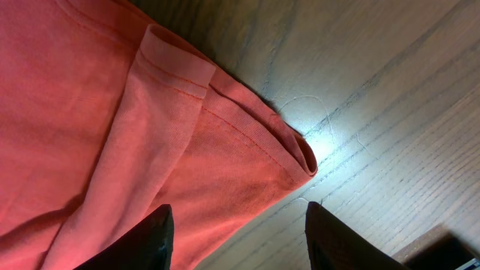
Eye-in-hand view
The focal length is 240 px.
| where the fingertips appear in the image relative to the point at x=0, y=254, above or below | Above |
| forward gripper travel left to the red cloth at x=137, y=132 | 5.7 cm |
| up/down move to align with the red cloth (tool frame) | Up: 1.3 cm |
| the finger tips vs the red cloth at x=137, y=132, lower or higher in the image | Lower |
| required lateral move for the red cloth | Left |
